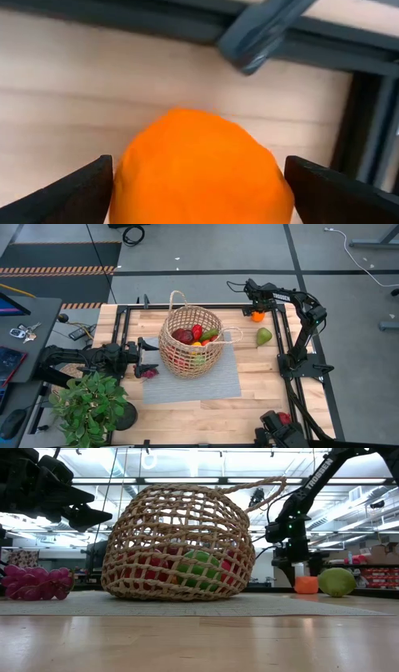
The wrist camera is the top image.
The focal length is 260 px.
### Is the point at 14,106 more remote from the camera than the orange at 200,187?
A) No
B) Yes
B)

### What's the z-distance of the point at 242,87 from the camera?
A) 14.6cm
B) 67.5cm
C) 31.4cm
A)

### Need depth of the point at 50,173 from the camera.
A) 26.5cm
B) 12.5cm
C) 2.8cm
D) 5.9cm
B)

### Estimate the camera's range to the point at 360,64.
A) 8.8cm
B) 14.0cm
B)

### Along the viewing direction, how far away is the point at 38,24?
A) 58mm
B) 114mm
B)

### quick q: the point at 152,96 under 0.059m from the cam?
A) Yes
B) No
B)

